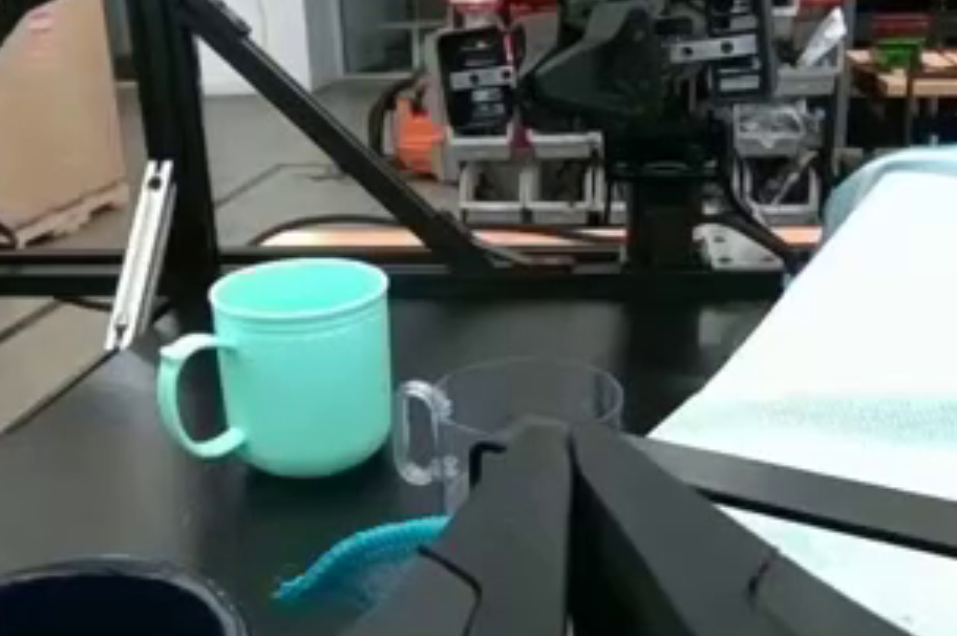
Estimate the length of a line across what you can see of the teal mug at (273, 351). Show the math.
Physical span ≈ 10.4 cm
Endpoints: (273, 262), (273, 473)
Span in the image = 473 - 262 = 211 px
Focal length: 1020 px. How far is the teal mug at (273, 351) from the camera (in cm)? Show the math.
Distance from the camera = focal length * physical span / span in the image = 1020 * 10.4 / 211 = 50.3 cm
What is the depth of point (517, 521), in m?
0.080
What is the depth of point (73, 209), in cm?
369.4
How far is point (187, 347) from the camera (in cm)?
46.1
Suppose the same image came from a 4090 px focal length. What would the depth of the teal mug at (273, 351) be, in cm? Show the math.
Distance from the camera = focal length * physical span / span in the image = 4090 * 10.4 / 211 = 201.6 cm
